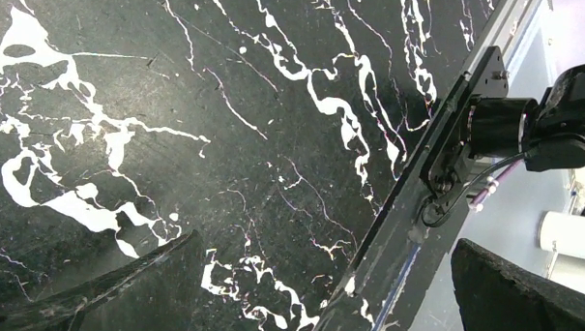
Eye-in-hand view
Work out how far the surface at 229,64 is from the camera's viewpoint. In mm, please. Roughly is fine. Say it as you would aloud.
Two hundred thirty-three millimetres.
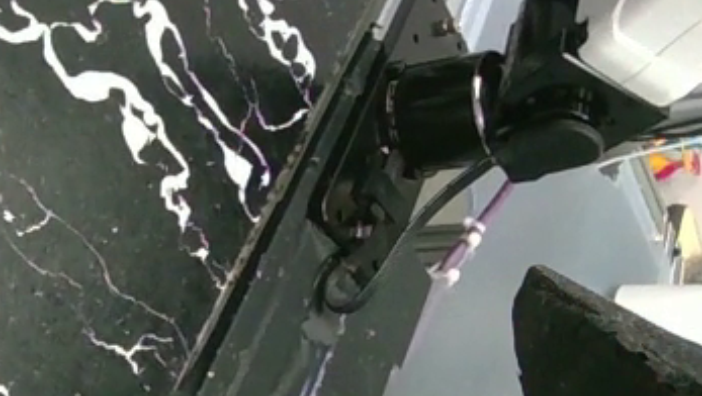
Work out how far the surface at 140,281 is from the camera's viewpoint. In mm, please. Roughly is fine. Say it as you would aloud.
Three hundred thirty-eight millimetres.
